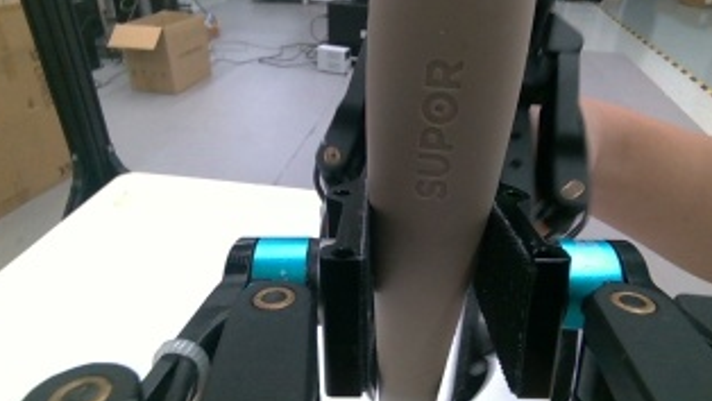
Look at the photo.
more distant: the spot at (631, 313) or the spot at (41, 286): spot at (41, 286)
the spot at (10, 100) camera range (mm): 1678
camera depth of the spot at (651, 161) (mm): 257
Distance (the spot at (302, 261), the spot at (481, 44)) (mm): 45
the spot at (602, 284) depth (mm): 76
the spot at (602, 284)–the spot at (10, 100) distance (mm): 2031
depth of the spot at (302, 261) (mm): 85
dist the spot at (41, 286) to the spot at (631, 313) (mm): 588
